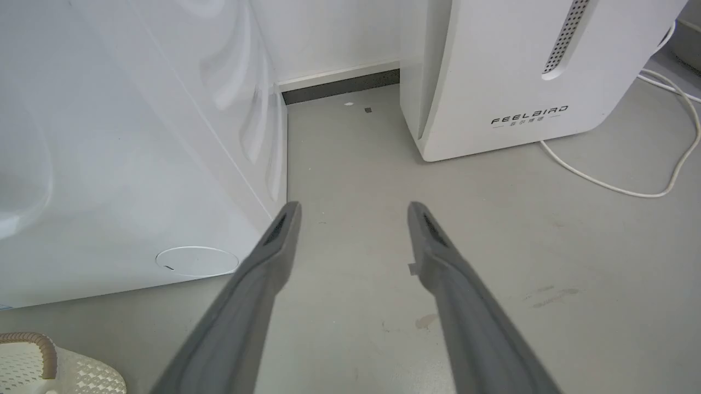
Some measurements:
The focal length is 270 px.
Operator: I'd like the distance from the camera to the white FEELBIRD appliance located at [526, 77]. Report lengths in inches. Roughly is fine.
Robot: 16in or so.
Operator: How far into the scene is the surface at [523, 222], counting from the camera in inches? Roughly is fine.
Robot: 19in from the camera.
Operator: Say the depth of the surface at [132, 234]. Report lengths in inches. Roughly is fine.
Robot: Looks like 13in.
